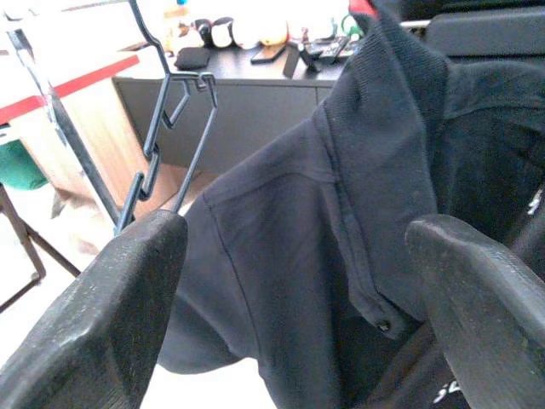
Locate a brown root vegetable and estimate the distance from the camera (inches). I can't spot any brown root vegetable.
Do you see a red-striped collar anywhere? no
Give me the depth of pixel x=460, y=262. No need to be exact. About 3 inches from the camera.
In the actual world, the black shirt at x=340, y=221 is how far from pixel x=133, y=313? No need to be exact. Looks like 5 inches.
